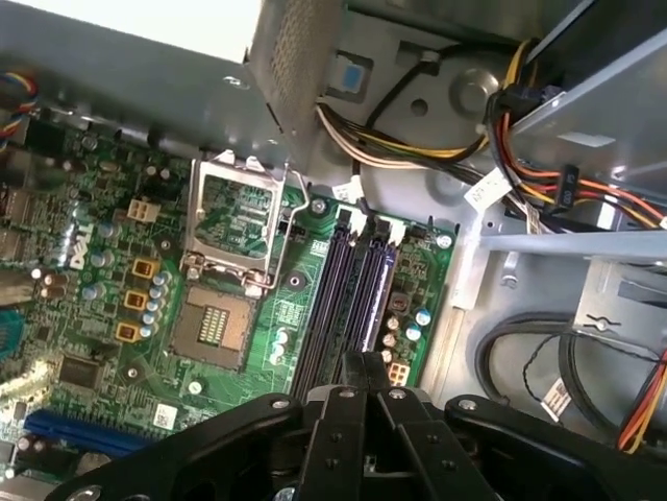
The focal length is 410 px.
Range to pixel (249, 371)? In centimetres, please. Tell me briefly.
About 23.2cm from the camera.

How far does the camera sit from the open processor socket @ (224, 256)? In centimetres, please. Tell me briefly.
Estimated at 22.2cm.

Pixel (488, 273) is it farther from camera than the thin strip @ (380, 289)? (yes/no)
Yes.

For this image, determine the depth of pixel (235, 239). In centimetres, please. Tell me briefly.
Approximately 22.9cm.

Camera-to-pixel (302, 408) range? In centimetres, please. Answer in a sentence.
I'd estimate 11.2cm.

